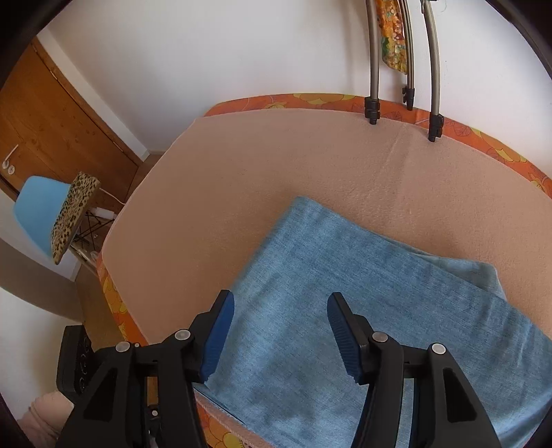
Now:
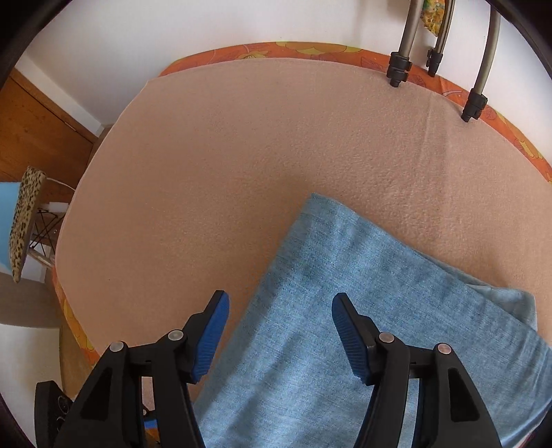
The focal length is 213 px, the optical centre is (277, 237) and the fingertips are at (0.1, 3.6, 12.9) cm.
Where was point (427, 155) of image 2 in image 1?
[387, 169]
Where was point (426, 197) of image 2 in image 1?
[381, 197]
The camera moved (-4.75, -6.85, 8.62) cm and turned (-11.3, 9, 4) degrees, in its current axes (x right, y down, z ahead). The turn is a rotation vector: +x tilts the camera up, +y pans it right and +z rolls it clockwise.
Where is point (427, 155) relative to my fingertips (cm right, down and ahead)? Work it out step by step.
Same point in image 1: (387, 169)
Lens distortion: too large to triangulate
Depth by eye ≈ 16.0 cm
Right of the camera ≈ 14.8 cm
Down from the camera ≈ -8.1 cm
From the fingertips = (right, down, depth) - fingertips = (14.8, -8.1, 16.0) - (0.1, 3.6, 12.9) = (14.7, -11.7, 3.1) cm
Between the fingers? no
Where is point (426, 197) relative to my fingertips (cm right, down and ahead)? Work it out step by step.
Same point in image 1: (381, 197)
Lens distortion: too large to triangulate
Depth by eye ≈ 15.2 cm
Right of the camera ≈ 13.2 cm
Down from the camera ≈ -3.6 cm
From the fingertips = (right, down, depth) - fingertips = (13.2, -3.6, 15.2) - (0.1, 3.6, 12.9) = (13.1, -7.2, 2.3) cm
Between the fingers? no
